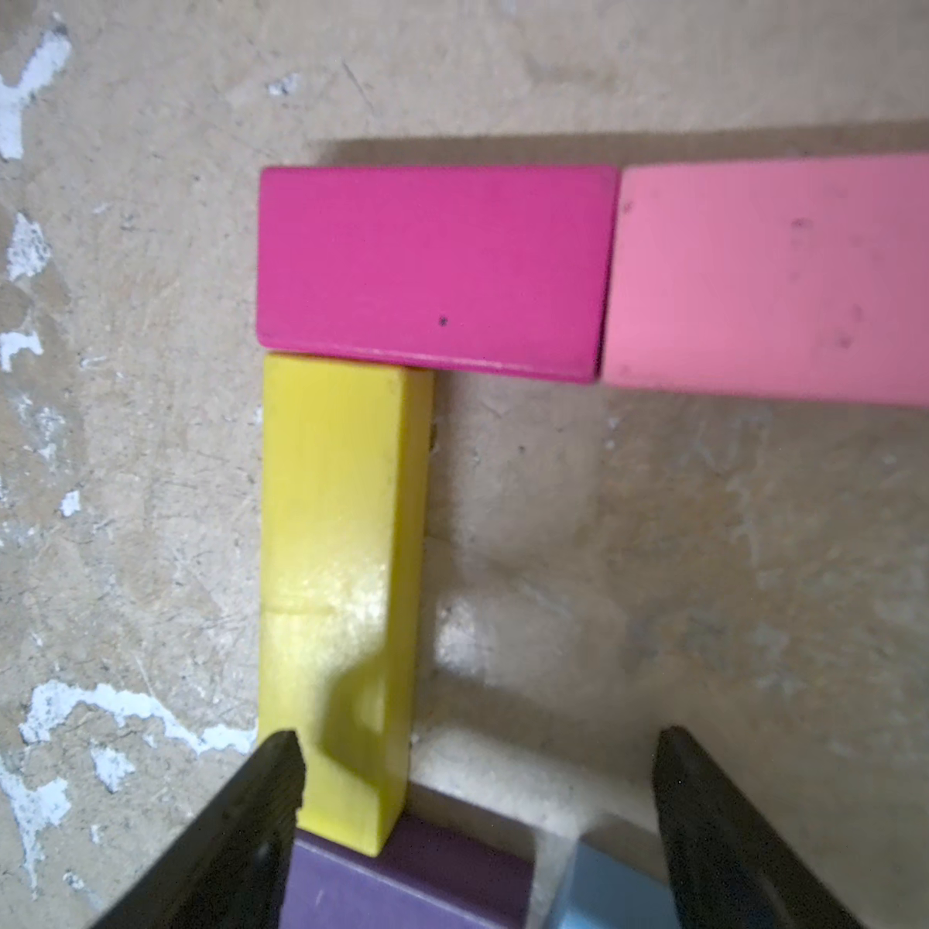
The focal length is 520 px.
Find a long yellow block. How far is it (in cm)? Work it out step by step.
Location: (334, 578)
Edges: (333, 841), (350, 361)
Apparent size = √((350 - 333)² + (841 - 361)²) = 480 px
Actual size ≈ 8.8 cm
Distance from the camera = focal length · actual size / apparent size = 520 · 8.8 / 480 = 9.5 cm
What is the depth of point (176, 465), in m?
0.12
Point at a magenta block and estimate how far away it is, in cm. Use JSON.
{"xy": [431, 269], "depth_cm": 8.2}
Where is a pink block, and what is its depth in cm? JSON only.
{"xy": [884, 276], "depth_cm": 6.5}
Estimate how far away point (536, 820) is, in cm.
10.7
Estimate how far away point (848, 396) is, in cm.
6.8
